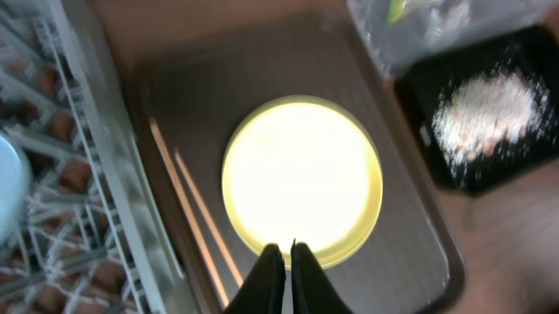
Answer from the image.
- Please report the distance between the lens and the surface at (257,140). (in m) Roughly is fine. Tell me briefly.
- I'd say 0.33 metres.
- Tell me the distance from the viewpoint to the surface at (400,112). (in m) Roughly is fine. Tell me briefly.
- Its depth is about 0.38 metres.
- Which of these is closer to the viewer: the surface at (279,31) or the surface at (87,116)? Tell me briefly.
- The surface at (87,116) is the nearer one.
- Calculate the distance from the surface at (56,86) to the surface at (355,291). (in m) Roughly is fine. Tell me briefly.
- About 0.40 metres.
- Distance of the surface at (56,86) from camera < 0.7 metres?
- Yes
- Depth reading at the surface at (355,291), in m? Roughly is fine. Tell me briefly.
- Around 0.33 metres.
